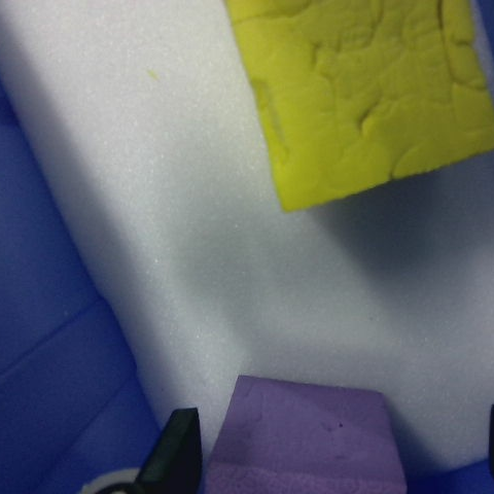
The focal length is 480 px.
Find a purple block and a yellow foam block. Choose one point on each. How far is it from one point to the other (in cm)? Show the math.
Purple block: at (293, 437), depth: about 16.1 cm
Yellow foam block: at (374, 97), depth: about 11.4 cm
Gap across the image: about 10.2 cm
Depth gap = 16.1 - 11.4 = 4.7 cm
Distance = sqrt(gap across the image^2 + depth gap^2) = sqrt(10.2^2 + 4.7^2) = 11.2 cm
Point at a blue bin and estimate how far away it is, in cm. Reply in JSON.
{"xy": [62, 417], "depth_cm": 14.5}
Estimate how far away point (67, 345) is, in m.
0.16
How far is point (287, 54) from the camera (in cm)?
11.3
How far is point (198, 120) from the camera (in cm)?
17.6
